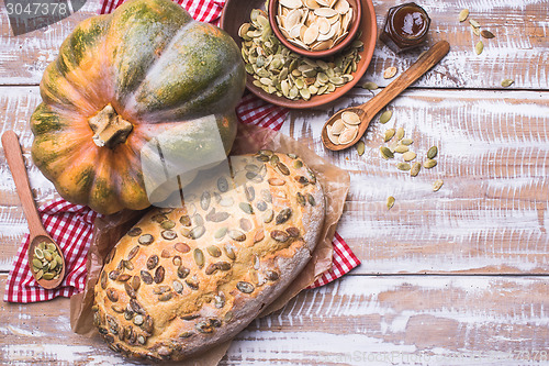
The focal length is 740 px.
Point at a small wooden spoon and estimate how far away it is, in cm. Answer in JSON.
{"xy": [387, 95], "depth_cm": 77.3}
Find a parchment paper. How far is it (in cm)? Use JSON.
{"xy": [242, 146], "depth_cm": 77.3}
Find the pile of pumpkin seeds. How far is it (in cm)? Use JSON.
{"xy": [291, 64], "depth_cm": 75.5}
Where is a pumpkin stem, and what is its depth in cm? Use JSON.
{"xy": [109, 128], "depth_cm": 64.0}
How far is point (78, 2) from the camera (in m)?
0.786
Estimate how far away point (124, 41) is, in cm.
65.3
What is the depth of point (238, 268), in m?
0.704
